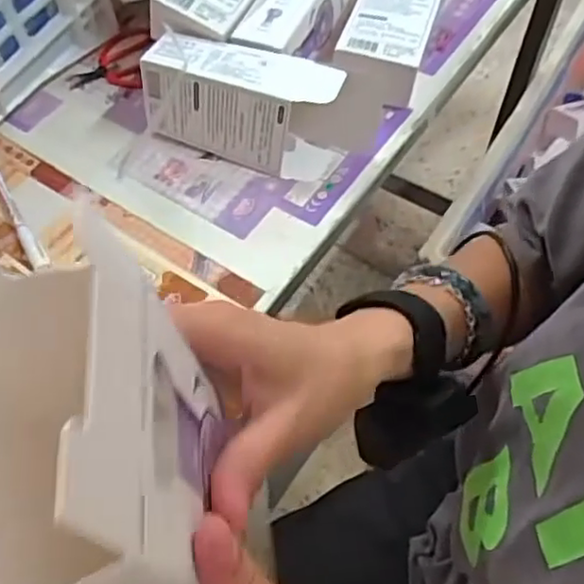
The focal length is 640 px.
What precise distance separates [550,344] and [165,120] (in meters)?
0.43

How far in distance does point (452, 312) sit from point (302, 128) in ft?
0.95

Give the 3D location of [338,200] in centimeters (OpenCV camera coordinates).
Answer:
(3.9, -8.4, 57.8)

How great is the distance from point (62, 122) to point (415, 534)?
1.708 feet

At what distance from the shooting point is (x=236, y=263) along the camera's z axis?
1.786ft

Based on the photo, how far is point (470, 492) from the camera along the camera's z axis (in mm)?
381

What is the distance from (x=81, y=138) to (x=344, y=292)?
2.605 feet

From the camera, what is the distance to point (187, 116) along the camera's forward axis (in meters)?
0.59

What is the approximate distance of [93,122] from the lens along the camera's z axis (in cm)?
65.5

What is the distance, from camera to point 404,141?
62.6 centimetres

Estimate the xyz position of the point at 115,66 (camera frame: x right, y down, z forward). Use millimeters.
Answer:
(-198, -252, 688)

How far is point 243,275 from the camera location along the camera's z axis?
1.764 ft

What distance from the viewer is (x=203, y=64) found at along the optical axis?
1.858 feet

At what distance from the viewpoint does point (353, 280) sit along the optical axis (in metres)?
1.36

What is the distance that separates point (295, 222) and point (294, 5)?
0.720 ft

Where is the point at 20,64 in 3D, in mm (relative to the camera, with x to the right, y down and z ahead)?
(-282, -235, 631)

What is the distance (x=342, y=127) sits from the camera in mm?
611
